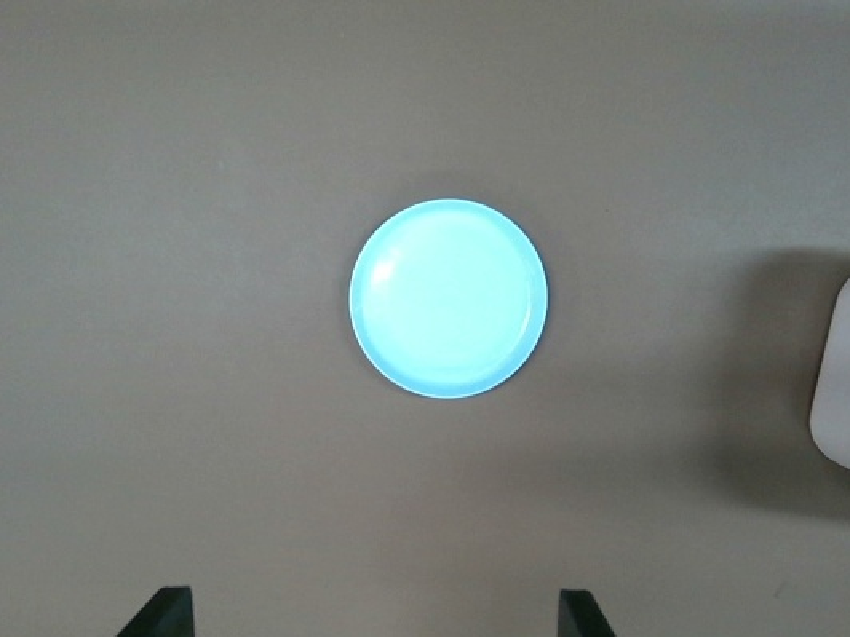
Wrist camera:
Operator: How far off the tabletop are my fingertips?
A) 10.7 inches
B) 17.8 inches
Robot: B) 17.8 inches
